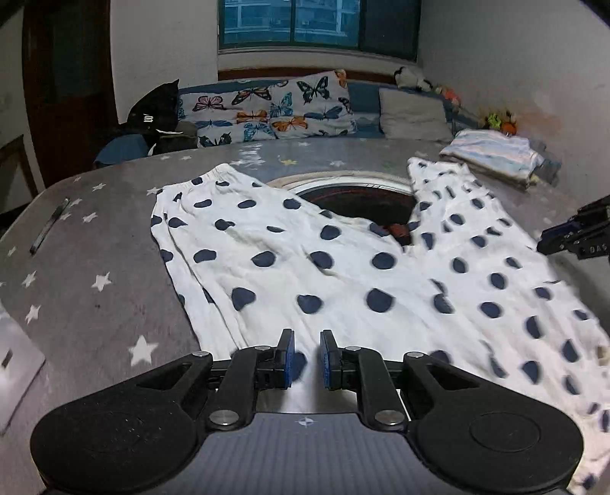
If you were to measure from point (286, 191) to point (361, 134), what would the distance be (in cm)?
169.9

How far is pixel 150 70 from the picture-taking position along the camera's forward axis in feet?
4.569

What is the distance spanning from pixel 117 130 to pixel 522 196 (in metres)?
1.706

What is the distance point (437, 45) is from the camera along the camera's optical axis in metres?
2.010

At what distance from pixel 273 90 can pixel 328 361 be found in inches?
75.06

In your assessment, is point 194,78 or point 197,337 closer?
point 197,337

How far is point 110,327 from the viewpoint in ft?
0.578

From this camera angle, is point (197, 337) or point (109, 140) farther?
point (109, 140)

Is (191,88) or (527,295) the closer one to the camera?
(527,295)

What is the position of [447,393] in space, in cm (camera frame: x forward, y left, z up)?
(6.5, -3.8, -3.4)

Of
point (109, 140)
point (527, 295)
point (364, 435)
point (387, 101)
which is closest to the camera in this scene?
point (364, 435)

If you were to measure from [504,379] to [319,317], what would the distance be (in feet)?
0.453

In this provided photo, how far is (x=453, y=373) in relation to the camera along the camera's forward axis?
0.080 metres

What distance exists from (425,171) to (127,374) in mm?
467

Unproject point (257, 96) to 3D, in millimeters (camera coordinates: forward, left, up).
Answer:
(1568, 321, 1096)

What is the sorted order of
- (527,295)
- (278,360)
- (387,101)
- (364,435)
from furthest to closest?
1. (387,101)
2. (527,295)
3. (278,360)
4. (364,435)

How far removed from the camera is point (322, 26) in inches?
79.97

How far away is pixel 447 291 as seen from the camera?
0.698 feet

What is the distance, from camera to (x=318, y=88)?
5.371 feet

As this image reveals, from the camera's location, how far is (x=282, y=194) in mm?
334

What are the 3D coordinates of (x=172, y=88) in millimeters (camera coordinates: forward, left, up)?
(1400, 860, 1146)

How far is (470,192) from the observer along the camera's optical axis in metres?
0.377

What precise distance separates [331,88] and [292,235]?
1835 millimetres
